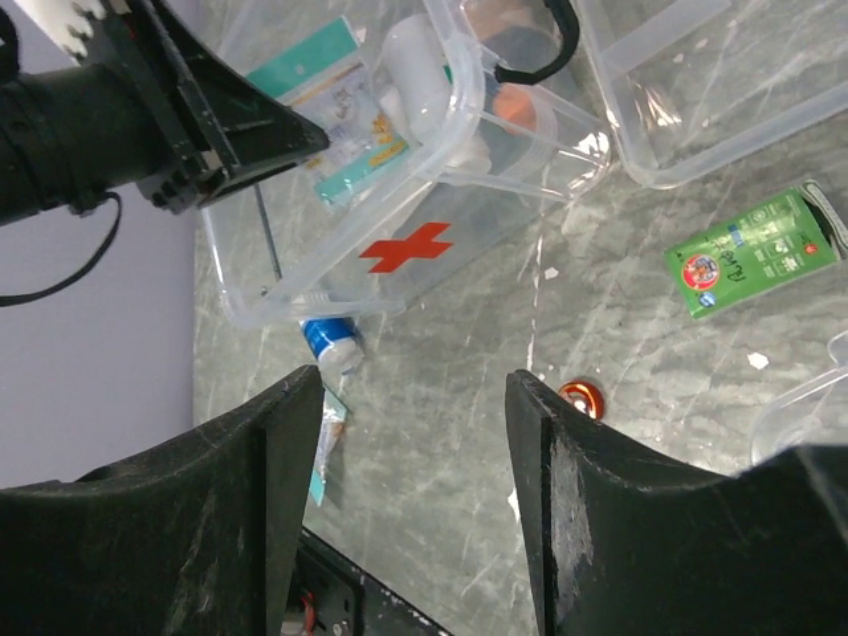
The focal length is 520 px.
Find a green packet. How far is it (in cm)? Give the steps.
Position in the image: (793, 235)
Edges: (742, 214), (776, 286)
Size in pixels = sqrt((776 - 742)^2 + (286 - 214)^2) = 80 px
Real size ≈ 3.2 cm
Depth = focal length * real size / size in pixels = 520 * 3.2 / 80 = 20.8 cm
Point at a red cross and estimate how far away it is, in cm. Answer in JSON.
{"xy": [392, 252], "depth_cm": 28.0}
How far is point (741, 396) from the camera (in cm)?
23.2
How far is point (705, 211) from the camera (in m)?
0.240
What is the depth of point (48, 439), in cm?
58.0
